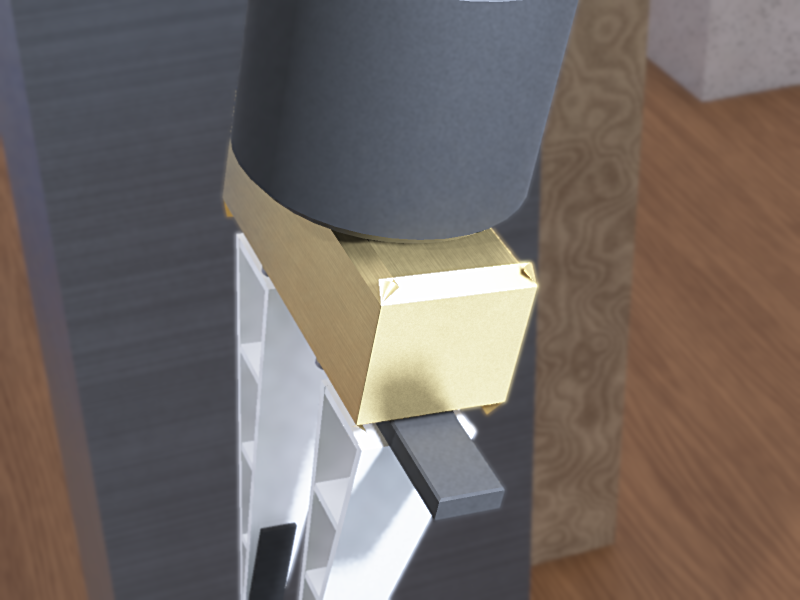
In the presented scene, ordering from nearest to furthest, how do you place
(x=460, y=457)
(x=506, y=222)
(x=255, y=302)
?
(x=460, y=457), (x=255, y=302), (x=506, y=222)

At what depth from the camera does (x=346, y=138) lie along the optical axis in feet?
0.925

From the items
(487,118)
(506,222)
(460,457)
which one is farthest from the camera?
(506,222)

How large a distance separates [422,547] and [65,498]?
830 mm

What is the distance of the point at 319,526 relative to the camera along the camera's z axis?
0.354 m

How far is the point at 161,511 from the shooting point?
90.7 cm

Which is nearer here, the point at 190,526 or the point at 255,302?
the point at 255,302

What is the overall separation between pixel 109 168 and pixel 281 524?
0.418 metres

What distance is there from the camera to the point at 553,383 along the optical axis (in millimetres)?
1483

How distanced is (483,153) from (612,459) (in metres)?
1.305

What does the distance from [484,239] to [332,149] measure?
3.9 cm

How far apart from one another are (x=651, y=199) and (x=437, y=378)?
2.007 meters

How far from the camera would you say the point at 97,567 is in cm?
107.8

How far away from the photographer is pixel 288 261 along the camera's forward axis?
327 millimetres

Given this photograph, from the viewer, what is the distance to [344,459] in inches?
13.51

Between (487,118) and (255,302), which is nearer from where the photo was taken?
(487,118)

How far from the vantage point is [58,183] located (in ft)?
2.551

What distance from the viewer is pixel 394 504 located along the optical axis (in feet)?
1.091

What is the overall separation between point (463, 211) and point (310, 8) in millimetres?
50

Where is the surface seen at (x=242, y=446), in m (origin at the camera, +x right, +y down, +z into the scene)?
(-0.041, 0.038, 0.394)

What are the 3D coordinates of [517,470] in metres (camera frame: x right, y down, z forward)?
(0.076, 0.111, 0.988)

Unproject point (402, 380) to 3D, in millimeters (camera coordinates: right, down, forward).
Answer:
(0, 16, 301)
